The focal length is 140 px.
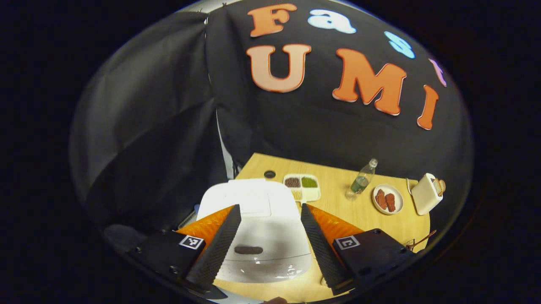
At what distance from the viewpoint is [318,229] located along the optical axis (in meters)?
0.091

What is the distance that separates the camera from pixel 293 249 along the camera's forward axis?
217 millimetres

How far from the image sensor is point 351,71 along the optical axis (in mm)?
403

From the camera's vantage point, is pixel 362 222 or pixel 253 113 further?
pixel 253 113

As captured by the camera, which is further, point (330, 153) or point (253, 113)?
point (253, 113)

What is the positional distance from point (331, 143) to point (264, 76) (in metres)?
0.538

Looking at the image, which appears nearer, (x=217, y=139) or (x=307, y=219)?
(x=307, y=219)

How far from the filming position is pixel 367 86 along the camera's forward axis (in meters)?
0.404

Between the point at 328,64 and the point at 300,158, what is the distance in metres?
0.615

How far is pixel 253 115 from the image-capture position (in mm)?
796

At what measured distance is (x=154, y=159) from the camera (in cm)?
47.2

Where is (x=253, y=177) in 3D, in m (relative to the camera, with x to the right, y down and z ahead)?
(-0.077, 0.128, 0.630)

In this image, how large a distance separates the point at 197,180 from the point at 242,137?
0.506 metres

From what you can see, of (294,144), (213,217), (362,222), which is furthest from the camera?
(294,144)

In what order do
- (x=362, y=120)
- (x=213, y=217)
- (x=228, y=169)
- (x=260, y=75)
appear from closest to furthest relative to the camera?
(x=213, y=217), (x=362, y=120), (x=260, y=75), (x=228, y=169)

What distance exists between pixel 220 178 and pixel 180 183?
558 millimetres

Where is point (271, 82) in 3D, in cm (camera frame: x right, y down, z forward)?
(0.9, -42.4, 61.3)

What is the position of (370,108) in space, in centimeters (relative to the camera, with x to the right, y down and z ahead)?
(45.6, -23.5, 45.5)

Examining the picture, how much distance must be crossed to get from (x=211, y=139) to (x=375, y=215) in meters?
1.141

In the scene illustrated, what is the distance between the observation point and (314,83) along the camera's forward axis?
20.52 inches

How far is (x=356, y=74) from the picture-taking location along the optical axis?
1.305ft

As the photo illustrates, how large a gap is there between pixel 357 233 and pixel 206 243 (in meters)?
0.114

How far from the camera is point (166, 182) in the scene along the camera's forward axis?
0.577m
